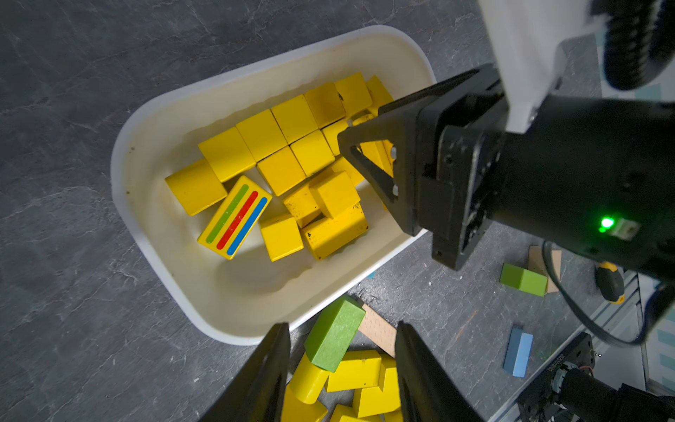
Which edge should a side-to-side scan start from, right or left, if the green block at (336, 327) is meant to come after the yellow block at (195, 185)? left
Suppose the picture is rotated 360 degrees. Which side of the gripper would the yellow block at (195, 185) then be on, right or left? left
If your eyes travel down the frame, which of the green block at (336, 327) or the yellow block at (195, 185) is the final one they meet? the green block
